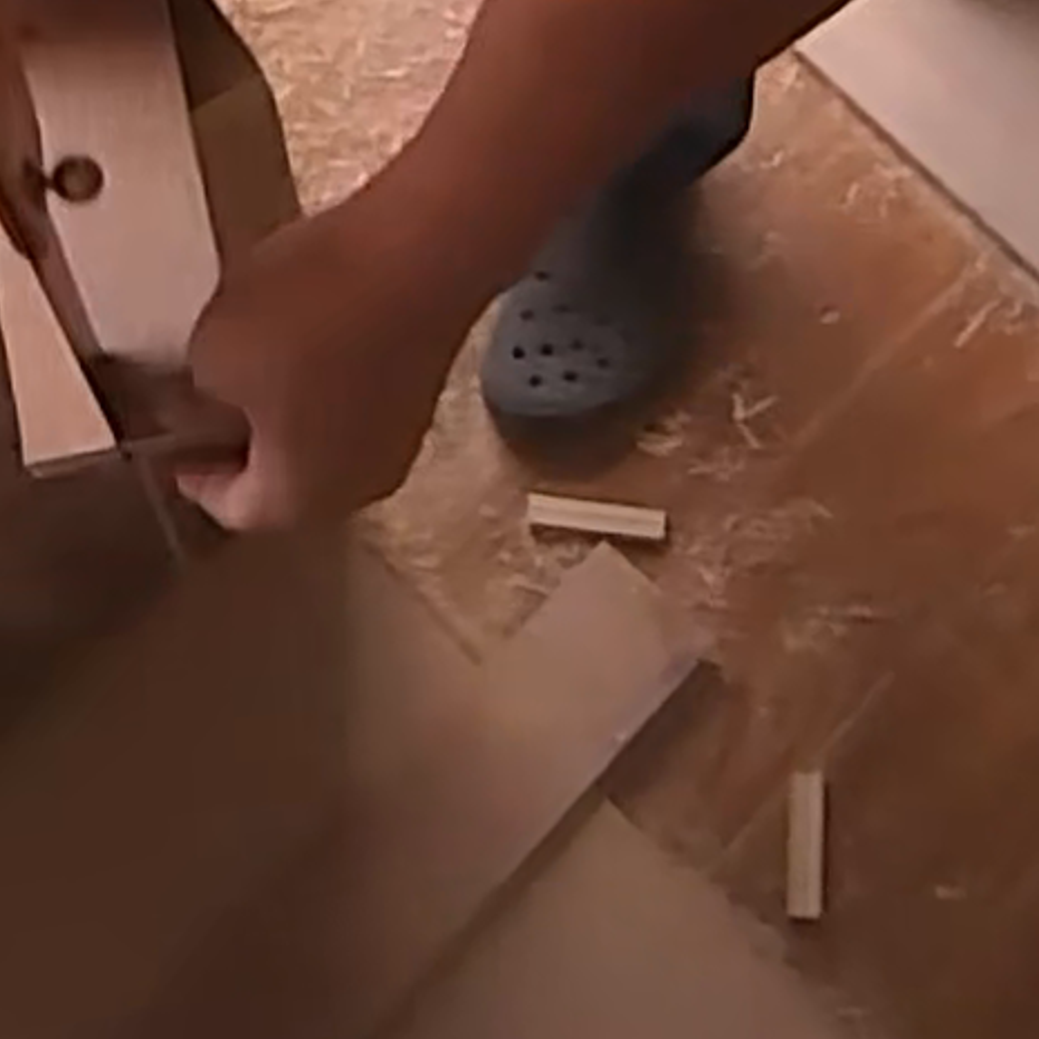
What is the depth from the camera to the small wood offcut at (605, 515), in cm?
106.1
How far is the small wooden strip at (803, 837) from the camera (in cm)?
101.9
